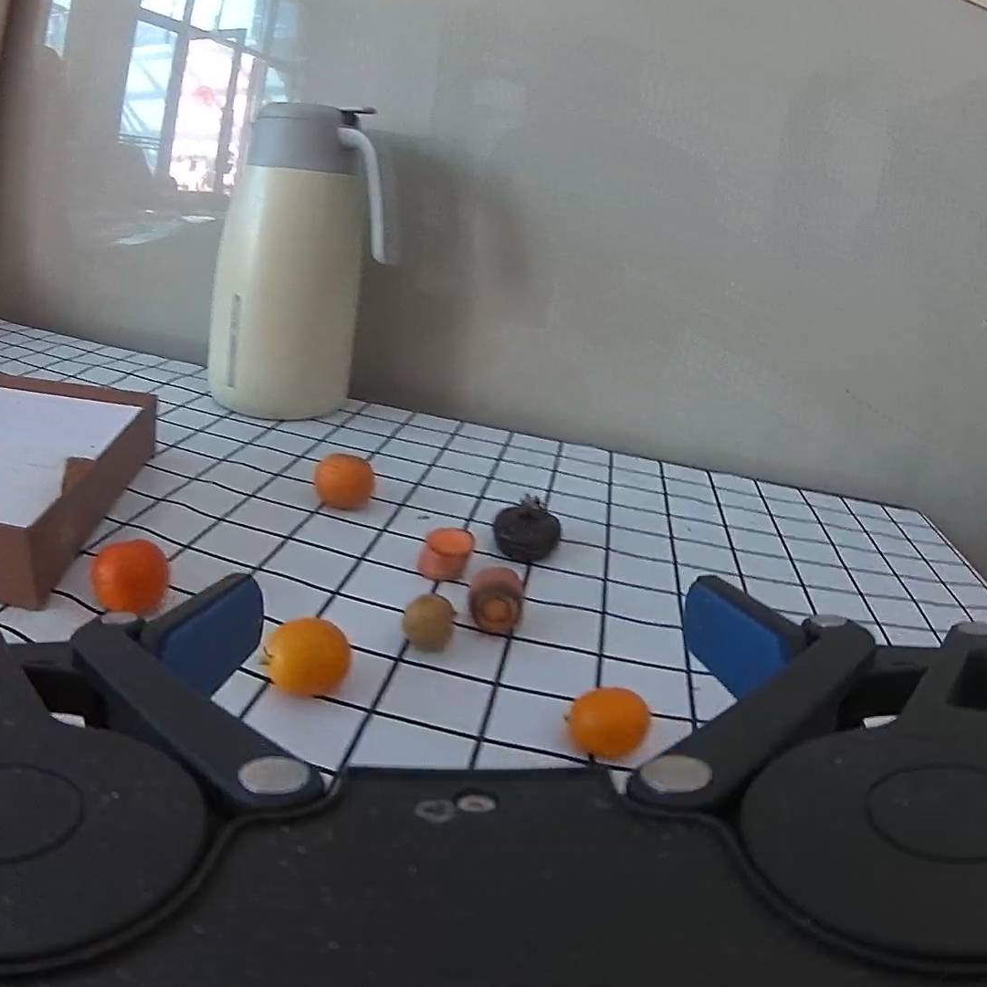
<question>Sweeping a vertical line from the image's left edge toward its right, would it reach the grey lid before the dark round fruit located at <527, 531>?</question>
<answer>Yes.</answer>
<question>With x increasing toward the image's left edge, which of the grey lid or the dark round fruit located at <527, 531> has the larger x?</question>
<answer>The grey lid.</answer>
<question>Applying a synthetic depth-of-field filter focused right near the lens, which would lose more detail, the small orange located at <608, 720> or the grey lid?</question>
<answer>The grey lid.</answer>
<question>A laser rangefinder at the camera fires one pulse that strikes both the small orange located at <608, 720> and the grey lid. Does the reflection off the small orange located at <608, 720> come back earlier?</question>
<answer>Yes.</answer>
